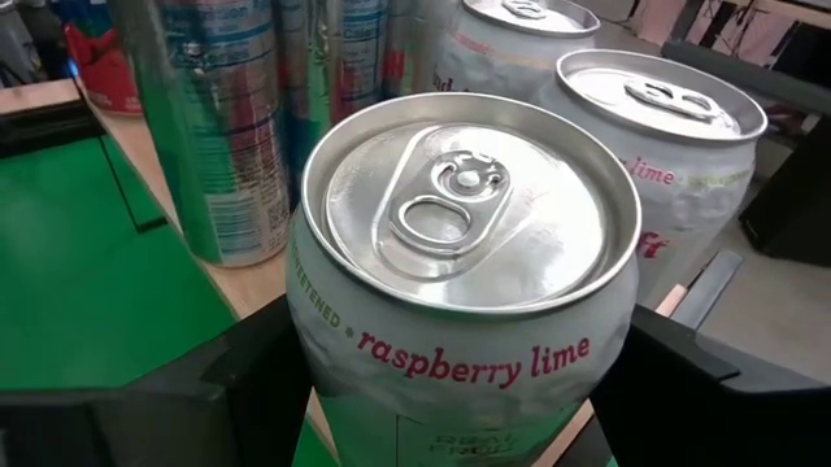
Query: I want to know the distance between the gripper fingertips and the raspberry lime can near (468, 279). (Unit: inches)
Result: 1.8 inches
